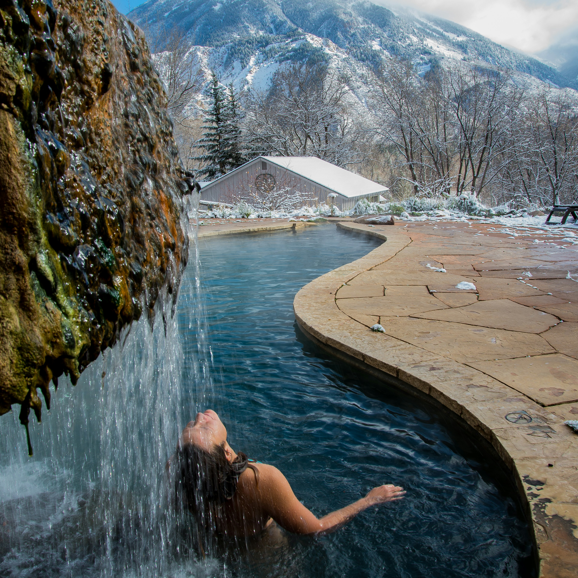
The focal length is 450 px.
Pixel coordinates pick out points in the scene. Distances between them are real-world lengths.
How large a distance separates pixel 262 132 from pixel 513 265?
2697 cm

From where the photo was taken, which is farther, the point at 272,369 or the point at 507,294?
the point at 507,294

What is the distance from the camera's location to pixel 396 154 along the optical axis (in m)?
36.5

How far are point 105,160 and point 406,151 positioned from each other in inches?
1082

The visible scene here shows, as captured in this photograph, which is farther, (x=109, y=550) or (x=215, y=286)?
(x=215, y=286)

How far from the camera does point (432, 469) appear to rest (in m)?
2.43

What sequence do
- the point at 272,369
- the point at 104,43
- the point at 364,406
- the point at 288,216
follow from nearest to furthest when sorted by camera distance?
the point at 104,43, the point at 364,406, the point at 272,369, the point at 288,216

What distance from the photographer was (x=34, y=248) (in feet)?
3.86

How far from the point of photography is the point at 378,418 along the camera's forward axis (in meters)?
2.93

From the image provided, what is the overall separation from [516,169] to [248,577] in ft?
95.9

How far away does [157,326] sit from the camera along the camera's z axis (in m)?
3.16

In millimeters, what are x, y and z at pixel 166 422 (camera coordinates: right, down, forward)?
(-870, 948, 3174)

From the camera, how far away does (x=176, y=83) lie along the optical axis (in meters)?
25.8

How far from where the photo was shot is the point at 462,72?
87.5 ft

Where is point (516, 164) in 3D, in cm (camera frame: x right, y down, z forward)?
(1288, -705, 2530)

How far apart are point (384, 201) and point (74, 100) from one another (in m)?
22.9

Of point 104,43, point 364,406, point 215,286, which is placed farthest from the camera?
point 215,286

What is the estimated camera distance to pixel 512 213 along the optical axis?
1466cm

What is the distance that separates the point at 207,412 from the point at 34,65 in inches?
55.6

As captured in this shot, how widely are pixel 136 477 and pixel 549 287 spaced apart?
181 inches

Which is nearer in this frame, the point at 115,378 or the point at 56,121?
the point at 56,121

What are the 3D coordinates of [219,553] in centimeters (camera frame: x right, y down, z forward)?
(-32, 120, 203)

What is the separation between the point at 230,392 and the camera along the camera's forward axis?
11.3ft
